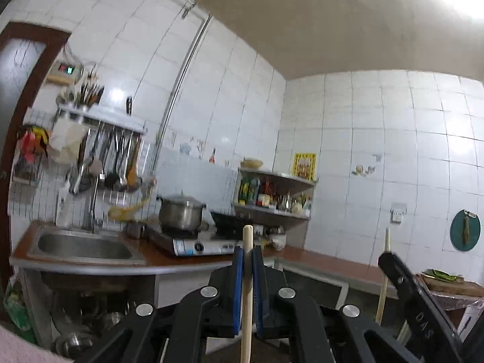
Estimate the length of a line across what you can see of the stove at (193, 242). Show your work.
Actual span ≈ 49.0 cm
Opposite edges: (148, 238), (235, 246)
Apparent span = √((235 - 148)² + (246 - 238)²) = 87 px
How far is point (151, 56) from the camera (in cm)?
106.1
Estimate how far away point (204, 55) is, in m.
1.384
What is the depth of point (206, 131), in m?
1.544
